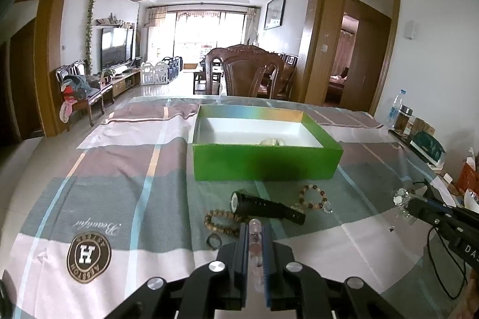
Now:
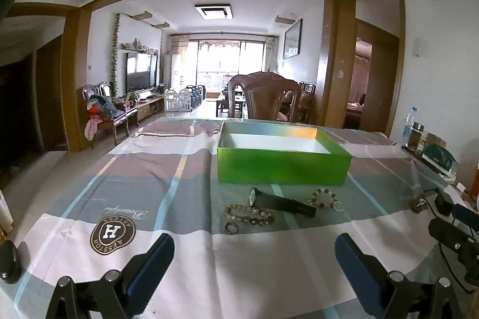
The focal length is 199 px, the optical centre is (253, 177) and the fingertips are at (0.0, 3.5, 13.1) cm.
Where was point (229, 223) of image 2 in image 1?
[210, 236]
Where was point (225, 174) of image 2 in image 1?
[203, 170]
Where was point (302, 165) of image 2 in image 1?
[288, 159]
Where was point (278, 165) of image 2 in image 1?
[262, 160]
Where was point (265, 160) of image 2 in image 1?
[248, 155]
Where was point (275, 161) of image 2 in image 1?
[259, 156]
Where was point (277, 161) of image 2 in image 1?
[261, 156]
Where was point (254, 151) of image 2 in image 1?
[235, 147]
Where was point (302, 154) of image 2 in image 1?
[289, 149]
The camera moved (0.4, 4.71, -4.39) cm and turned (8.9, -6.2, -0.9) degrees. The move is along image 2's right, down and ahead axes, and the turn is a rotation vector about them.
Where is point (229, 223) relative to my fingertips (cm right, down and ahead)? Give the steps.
In image 1: (210, 236)
Lens distortion: small
Corrected for the turn = (210, 236) rotated by (-8.9, 6.2, 0.9) degrees = (229, 270)
Shift in y = 270 - 223 = 47 px
Pixels from centre = 270 - 177 = 93 px
Depth = (focal length * move down - pixels from centre * move ahead) / shift = (199 * 4.71 - 93 * (-4.39)) / 47 = (937.29 - (-408.27)) / 47 = 1345.56 / 47 = 28.6 cm
Right of the camera ~ -3.6 cm
Down from the camera ~ 6.8 cm
From the fingertips = (right, down, depth) - fingertips = (-3.6, 6.8, 28.6) - (0.0, 3.5, 13.1) = (-3.6, 3.3, 15.5) cm
Would closing now pinch that exact spot? no
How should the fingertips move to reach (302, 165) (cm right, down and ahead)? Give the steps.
In image 1: (288, 159)
Lens distortion: small
Corrected for the turn = (288, 159) rotated by (-8.9, 6.2, 0.9) degrees = (311, 191)
Shift in y = 191 - 165 = 26 px
Pixels from centre = 191 - 177 = 14 px
Depth = (focal length * move down - pixels from centre * move ahead) / shift = (199 * 4.71 - 14 * (-4.39)) / 26 = (937.29 - (-61.46)) / 26 = 998.75 / 26 = 38.4 cm
Right of the camera ~ 9.6 cm
Down from the camera ~ -2.5 cm
From the fingertips = (right, down, depth) - fingertips = (9.6, -2.5, 38.4) - (0.0, 3.5, 13.1) = (9.6, -6.0, 25.3) cm
Would closing now pinch that exact spot? no
